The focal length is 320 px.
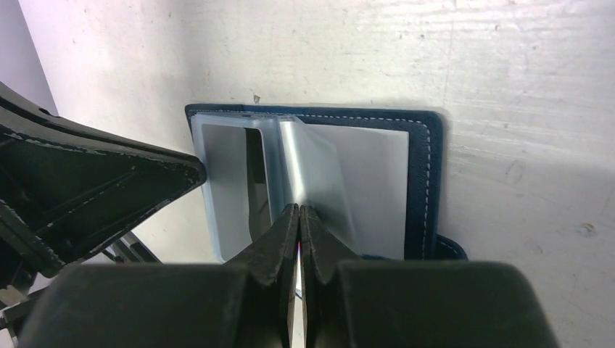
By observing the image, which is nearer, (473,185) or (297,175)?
(473,185)

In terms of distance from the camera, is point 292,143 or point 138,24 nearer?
point 292,143

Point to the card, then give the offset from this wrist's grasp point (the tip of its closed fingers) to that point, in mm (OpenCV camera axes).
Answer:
[226, 174], offset (-42, -18, 31)

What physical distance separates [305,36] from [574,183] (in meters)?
0.098

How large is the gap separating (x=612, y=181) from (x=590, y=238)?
1.6cm

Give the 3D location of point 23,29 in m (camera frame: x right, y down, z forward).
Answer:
(-0.443, -0.227, 0.490)

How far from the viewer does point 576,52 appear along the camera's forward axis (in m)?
0.071

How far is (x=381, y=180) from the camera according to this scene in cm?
11.7

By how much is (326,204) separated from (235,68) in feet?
0.270

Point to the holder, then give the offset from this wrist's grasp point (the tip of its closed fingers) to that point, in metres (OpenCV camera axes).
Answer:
(423, 181), offset (0.043, -0.015, -0.044)

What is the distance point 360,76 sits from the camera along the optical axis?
0.112 metres

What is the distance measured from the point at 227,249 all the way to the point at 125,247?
0.357 meters

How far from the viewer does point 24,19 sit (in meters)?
0.486

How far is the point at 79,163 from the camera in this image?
144mm

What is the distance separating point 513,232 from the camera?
0.093 m

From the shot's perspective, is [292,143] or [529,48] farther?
[292,143]

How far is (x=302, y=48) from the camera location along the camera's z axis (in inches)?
4.94

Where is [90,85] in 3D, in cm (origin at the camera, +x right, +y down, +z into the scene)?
(-23.8, -9.7, 34.5)

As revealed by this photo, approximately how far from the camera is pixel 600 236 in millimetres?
79

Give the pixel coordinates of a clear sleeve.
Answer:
[319, 166]
